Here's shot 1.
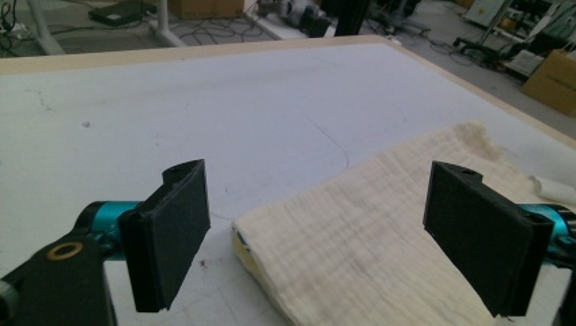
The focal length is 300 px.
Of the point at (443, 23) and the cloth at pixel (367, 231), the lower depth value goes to the cloth at pixel (367, 231).
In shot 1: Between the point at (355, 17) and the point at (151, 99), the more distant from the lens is the point at (355, 17).
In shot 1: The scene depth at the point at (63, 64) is 28.9 cm.
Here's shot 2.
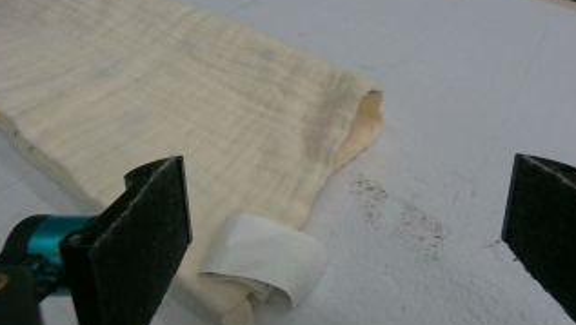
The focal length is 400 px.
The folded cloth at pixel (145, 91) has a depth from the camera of 23.2 cm.
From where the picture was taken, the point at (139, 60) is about 25.0 cm away.
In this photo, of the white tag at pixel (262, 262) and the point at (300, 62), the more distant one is the point at (300, 62).
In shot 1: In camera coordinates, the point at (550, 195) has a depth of 28.4 cm.
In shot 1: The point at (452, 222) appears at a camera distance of 8.7 cm.
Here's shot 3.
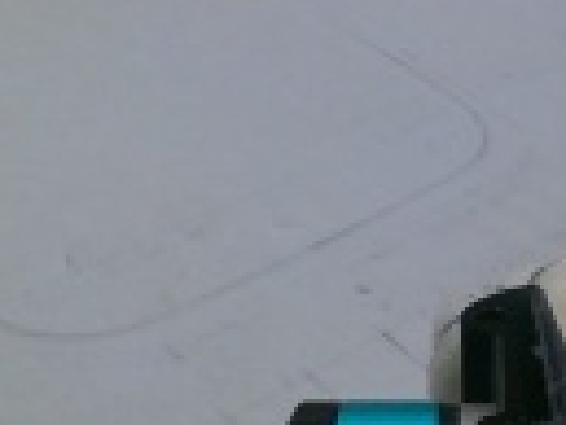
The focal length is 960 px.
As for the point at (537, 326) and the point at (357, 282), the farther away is the point at (357, 282).
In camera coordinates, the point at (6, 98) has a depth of 28.4 cm.
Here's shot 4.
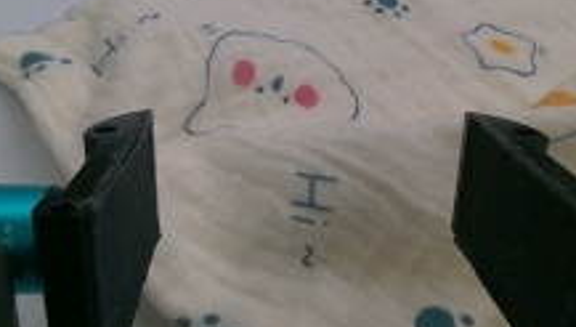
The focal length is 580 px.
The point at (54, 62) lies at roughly 17.4 cm from the camera.
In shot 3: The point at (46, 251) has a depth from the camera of 22.9 cm.
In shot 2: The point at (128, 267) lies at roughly 7.4 cm from the camera.
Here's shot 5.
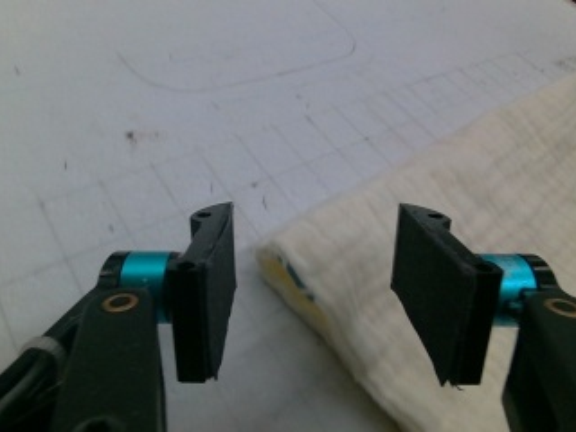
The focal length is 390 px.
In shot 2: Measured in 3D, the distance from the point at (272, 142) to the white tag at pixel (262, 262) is 7.3 cm.
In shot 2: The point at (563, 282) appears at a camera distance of 7.7 cm.
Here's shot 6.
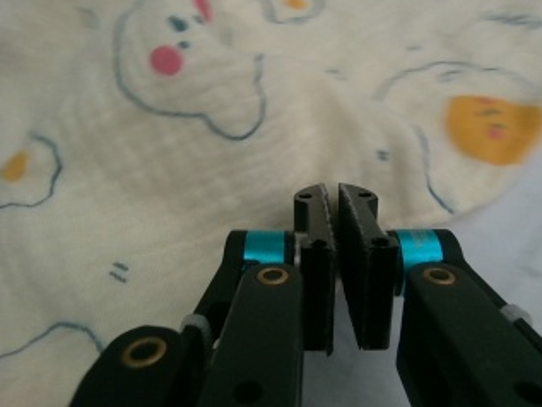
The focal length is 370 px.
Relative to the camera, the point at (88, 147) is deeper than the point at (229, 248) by 4.8 cm.
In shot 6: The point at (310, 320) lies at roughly 7.9 cm from the camera.
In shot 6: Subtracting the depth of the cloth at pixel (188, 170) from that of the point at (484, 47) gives 2.7 cm.
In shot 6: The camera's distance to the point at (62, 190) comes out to 12.3 cm.
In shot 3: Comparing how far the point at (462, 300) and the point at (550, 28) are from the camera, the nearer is the point at (462, 300).
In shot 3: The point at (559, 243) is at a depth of 23.1 cm.
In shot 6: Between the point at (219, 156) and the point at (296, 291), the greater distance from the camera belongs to the point at (219, 156).
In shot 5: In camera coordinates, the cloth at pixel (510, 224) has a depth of 18.5 cm.
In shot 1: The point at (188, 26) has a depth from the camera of 203.3 cm.
